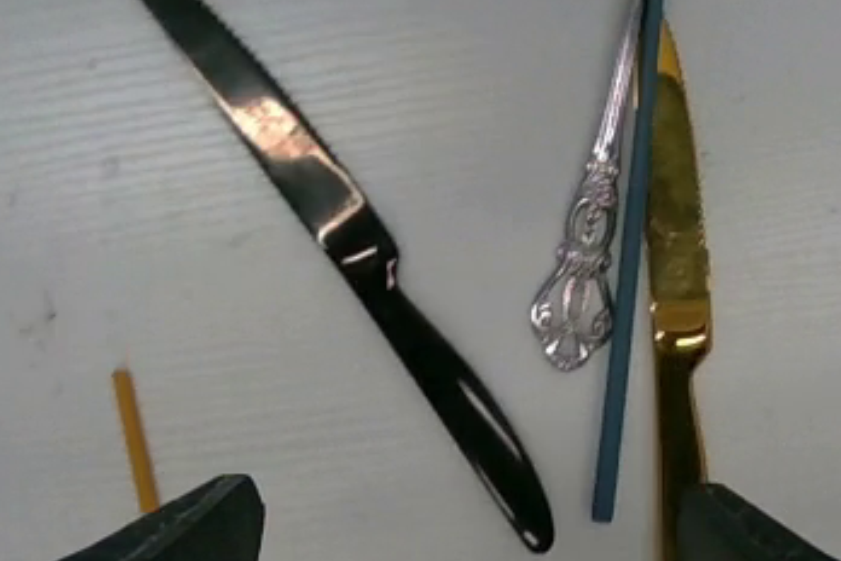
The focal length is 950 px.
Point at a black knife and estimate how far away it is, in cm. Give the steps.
Position in the image: (344, 235)
Edges: (324, 252), (375, 216)
Size in pixels = sqrt((375 - 324)^2 + (252 - 216)^2) = 62 px
Physical size: about 1.9 cm
Depth = focal length * physical size / size in pixels = 950 * 1.9 / 62 = 29.1 cm
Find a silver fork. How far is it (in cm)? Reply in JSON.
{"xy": [612, 124], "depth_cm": 28.4}
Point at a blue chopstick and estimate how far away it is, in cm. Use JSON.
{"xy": [636, 214], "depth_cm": 28.7}
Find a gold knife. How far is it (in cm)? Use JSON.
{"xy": [675, 303], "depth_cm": 29.1}
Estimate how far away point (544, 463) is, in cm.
29.4
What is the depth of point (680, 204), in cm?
28.8
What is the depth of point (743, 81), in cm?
28.8
